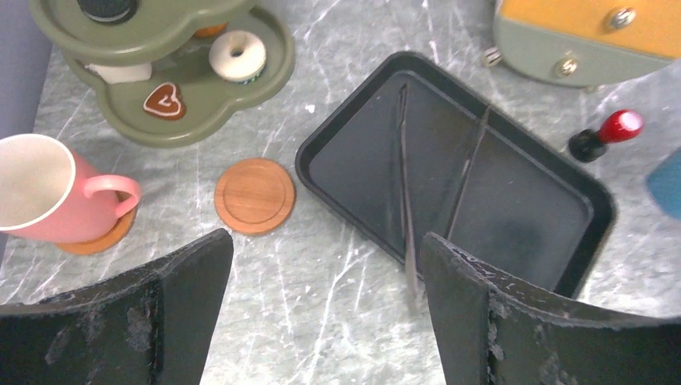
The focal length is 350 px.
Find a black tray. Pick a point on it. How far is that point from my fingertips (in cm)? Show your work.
Where the fingertips would meet: pixel (325, 235), depth ≈ 14.9 cm
Black tray: pixel (535, 216), depth ≈ 42.4 cm
Forward = object depth − fingertip depth = 42.4 − 14.9 = 27.5 cm
Right of the fingertips ≈ 24.7 cm
Down from the fingertips ≈ 0.9 cm
Straight-line distance = √(forward² + right² + down²) = √(27.5² + 24.7² + 0.9²) = 37.0 cm
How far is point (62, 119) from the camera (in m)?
0.41
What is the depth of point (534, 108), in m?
0.47
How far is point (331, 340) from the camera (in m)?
0.36
